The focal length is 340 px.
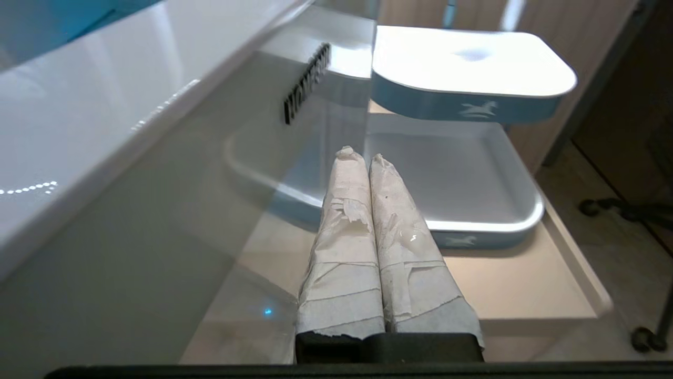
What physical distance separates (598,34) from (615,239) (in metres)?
1.305

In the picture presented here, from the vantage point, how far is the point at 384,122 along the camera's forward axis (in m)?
0.828

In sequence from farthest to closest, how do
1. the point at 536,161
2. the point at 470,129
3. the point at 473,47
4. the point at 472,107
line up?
the point at 536,161 → the point at 470,129 → the point at 473,47 → the point at 472,107

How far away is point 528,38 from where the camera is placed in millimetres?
670

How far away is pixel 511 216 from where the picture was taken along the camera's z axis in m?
0.662

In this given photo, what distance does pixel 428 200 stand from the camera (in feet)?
2.268

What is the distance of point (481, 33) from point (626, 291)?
5.260 feet

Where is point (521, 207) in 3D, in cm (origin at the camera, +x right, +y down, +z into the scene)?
(35.7, 3.5, 65.8)

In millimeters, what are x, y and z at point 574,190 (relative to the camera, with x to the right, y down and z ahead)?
(1428, 5, 2034)

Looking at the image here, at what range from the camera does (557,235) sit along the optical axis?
0.620m

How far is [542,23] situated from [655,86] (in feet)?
4.410

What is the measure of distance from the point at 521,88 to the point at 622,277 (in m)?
1.664

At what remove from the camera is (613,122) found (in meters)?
2.000

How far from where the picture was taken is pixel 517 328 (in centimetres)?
55.8

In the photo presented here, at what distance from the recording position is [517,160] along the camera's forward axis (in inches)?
27.77

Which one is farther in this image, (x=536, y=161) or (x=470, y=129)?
(x=536, y=161)

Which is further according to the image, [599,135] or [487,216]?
[599,135]

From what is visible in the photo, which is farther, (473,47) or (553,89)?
(473,47)

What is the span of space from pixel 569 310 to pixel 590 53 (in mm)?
855

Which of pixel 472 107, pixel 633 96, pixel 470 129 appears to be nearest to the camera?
pixel 472 107

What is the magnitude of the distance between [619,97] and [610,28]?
1303 millimetres

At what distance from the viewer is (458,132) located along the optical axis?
33.08 inches

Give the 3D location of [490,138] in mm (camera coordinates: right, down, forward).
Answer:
(367, -123, 812)
